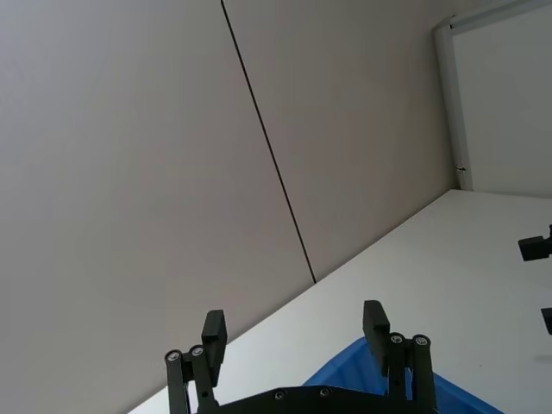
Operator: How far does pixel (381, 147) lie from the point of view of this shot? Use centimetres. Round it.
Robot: Roughly 65 centimetres.
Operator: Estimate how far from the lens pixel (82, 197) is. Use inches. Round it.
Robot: Roughly 16 inches.
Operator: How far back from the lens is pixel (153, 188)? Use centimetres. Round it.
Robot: Roughly 45 centimetres.
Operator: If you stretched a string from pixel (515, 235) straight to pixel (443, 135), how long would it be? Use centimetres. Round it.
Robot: Roughly 27 centimetres.
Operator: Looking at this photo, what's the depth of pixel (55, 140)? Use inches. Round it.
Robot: Roughly 15 inches.
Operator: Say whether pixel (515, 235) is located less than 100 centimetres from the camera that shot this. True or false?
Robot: True.
